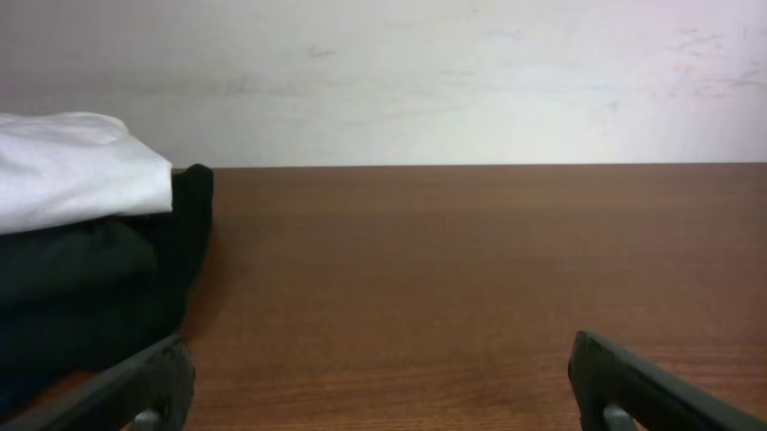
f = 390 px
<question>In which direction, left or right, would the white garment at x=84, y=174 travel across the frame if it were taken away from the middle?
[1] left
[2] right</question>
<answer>1</answer>
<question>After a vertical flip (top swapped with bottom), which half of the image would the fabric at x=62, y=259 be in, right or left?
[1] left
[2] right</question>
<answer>1</answer>
